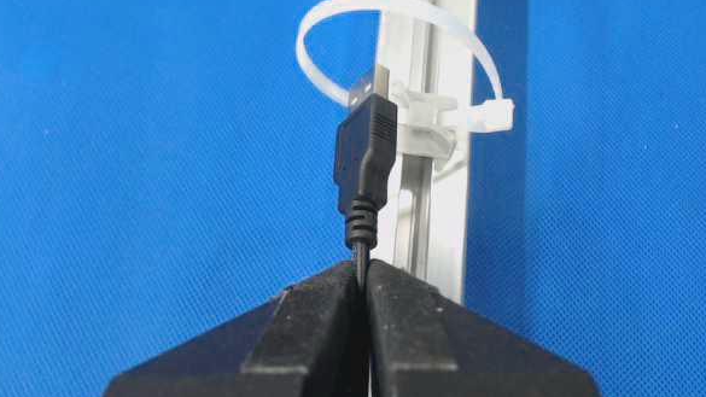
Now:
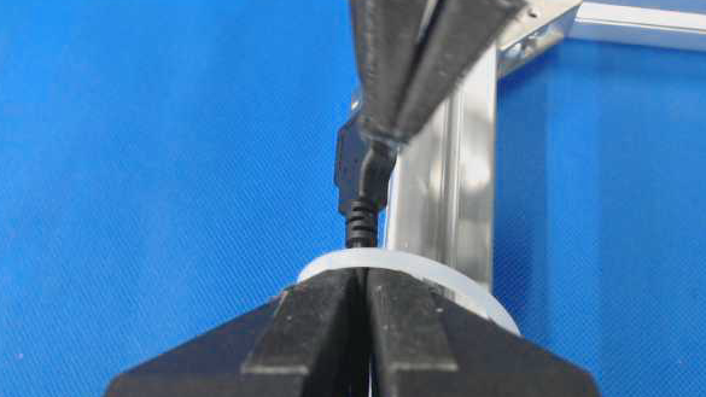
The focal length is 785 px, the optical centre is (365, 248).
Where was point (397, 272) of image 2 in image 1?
moved
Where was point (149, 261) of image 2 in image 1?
[163, 59]
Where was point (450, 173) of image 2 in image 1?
out of view
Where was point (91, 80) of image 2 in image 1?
out of view
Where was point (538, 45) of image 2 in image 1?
out of view
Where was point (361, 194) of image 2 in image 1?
moved
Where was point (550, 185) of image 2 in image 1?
[531, 1]
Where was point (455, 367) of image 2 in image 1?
on the gripper
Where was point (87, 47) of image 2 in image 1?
out of view
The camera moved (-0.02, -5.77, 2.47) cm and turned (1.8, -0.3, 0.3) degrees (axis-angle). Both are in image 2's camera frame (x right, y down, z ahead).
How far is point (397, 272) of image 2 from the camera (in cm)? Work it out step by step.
In image 1: it moved, so can't triangulate
Depth: about 14.1 cm
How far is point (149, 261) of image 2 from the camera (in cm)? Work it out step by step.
In image 1: (163, 59)
Lens distortion: small
Without the rotation = (163, 59) rotated by (-1.8, 0.3, -0.3) degrees = (168, 86)
Disparity in y = 86 - 261 = -175 px
Pixels from centre = 86 - 248 = -162 px
Depth = (focal length * move down - pixels from centre * move ahead) / disparity = (785 * (-5.77) - (-162) * 2.47) / (-175) = (-4529.45 - (-400.14)) / (-175) = -4129.31 / (-175) = 23.6 cm
